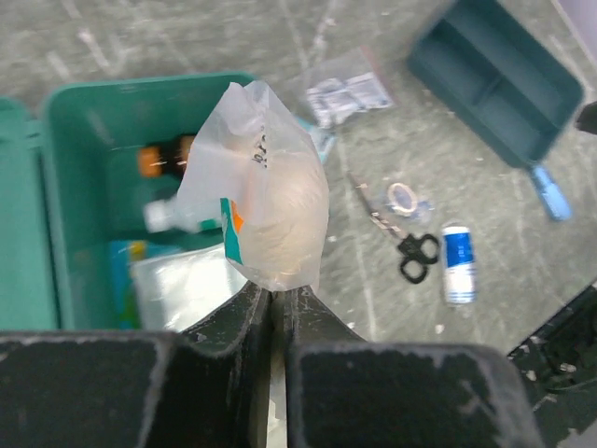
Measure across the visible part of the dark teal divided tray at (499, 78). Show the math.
True span: about 21.0 cm
Opposite edges: (438, 22), (558, 136)
Span in pixels = sqrt((558 - 438)^2 + (136 - 22)^2) = 166 px
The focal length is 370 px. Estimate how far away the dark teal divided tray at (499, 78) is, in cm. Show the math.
Distance = focal length * true span / span in pixels = 370 * 21.0 / 166 = 46.8 cm
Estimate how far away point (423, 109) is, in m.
0.45
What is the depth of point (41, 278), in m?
0.23
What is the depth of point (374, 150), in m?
0.43
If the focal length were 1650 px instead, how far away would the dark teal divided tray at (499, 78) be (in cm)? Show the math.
Distance = focal length * true span / span in pixels = 1650 * 21.0 / 166 = 208.7 cm
